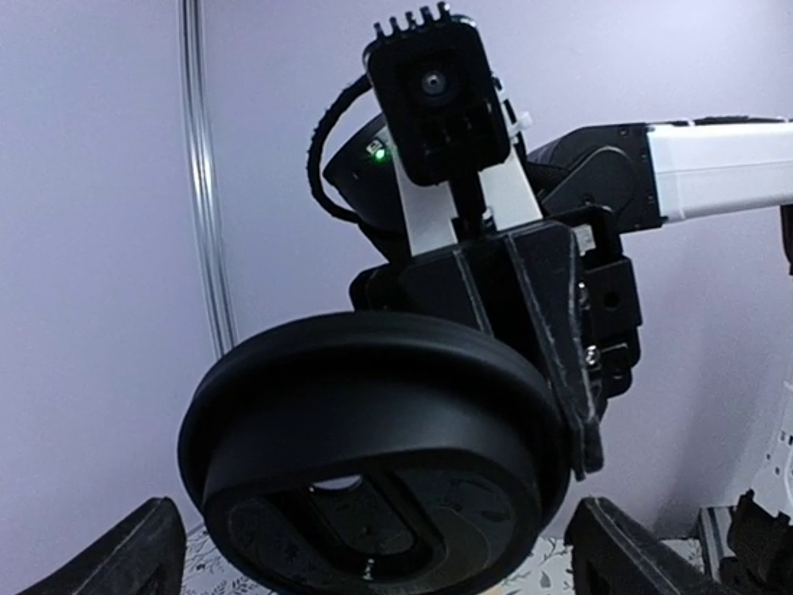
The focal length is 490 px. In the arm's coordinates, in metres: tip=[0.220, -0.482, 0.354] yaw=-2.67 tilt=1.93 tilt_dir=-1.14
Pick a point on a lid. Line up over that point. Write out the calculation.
Lid: at (377, 481)
Spot straight below the gripper: (380, 549)
Gap right in the image ≈ 0.002 m
Gap up in the image ≈ -0.013 m, after correcting for the viewing angle (in raw pixels, the point is above the landing spot)
Image right, in the arm's axes = (cos(yaw), sin(yaw)) = (cos(-2.67), sin(-2.67)) = (-0.891, -0.454)
Image up, in the arm's axes = (-sin(yaw), cos(yaw)) = (0.454, -0.891)
Move = gap right × image right + gap up × image up = 0.002 × (-0.891, -0.454) + (-0.013) × (0.454, -0.891) = (-0.008, 0.011) m
Target = tip + move = (0.220, -0.482) + (-0.008, 0.011) = (0.212, -0.471) m
Length of the move = √((-0.008)² + 0.011²) = 0.014 m
Lined up before moving (within 0.02 m)? 0.014 < 0.02, so yes
